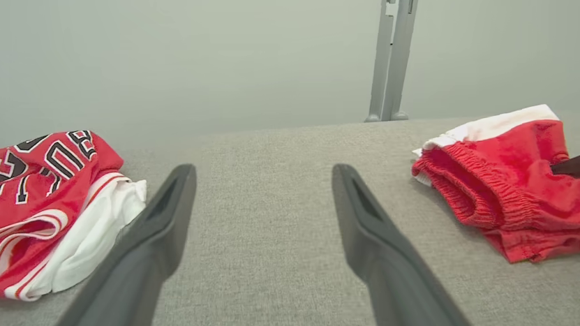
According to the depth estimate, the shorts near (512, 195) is twenty-seven centimetres from the camera.
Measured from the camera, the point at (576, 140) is forty-four centimetres away.
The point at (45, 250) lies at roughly twenty-five centimetres from the camera.
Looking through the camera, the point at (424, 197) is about thirty-three centimetres away.
